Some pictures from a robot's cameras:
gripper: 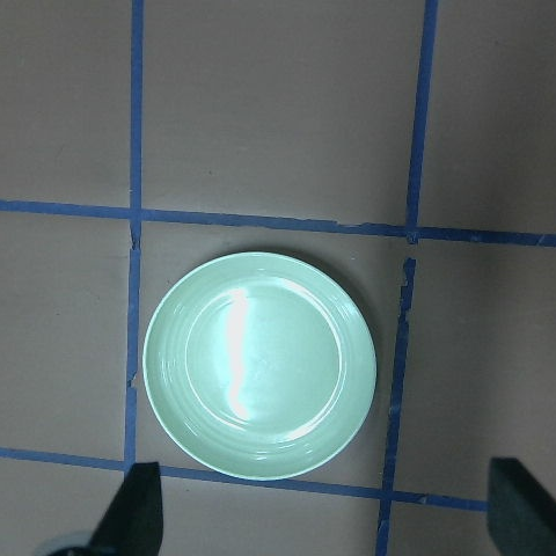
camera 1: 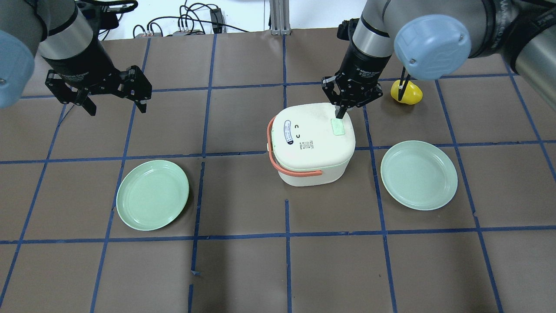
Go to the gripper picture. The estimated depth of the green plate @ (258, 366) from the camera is 0.482 m.
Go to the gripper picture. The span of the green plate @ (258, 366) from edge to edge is 0.205 m.
